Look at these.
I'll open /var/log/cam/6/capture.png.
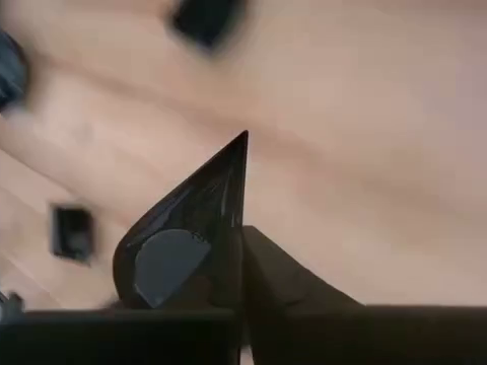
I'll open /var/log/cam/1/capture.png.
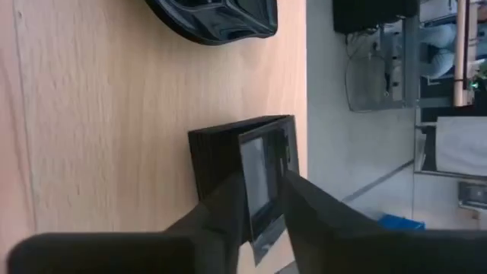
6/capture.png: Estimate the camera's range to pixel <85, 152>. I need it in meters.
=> 0.348
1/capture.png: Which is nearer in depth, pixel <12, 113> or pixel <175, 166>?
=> pixel <12, 113>
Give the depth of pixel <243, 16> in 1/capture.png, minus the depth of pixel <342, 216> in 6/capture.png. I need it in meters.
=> -0.119
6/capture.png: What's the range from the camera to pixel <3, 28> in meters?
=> 0.395
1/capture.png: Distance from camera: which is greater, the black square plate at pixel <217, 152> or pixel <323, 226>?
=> black square plate at pixel <217, 152>
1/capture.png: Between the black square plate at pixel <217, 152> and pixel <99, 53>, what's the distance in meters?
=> 0.072
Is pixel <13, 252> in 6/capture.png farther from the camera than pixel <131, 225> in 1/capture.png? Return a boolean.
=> true
